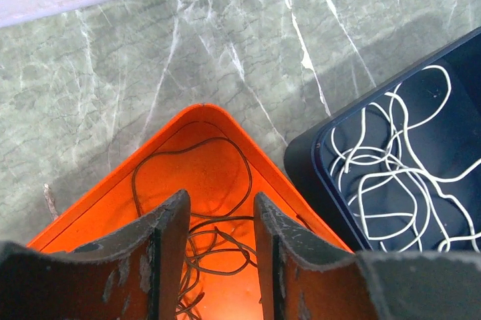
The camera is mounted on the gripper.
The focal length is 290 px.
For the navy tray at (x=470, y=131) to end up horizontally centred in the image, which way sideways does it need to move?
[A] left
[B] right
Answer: A
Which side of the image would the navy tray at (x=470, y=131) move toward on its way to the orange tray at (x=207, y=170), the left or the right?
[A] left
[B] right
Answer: A
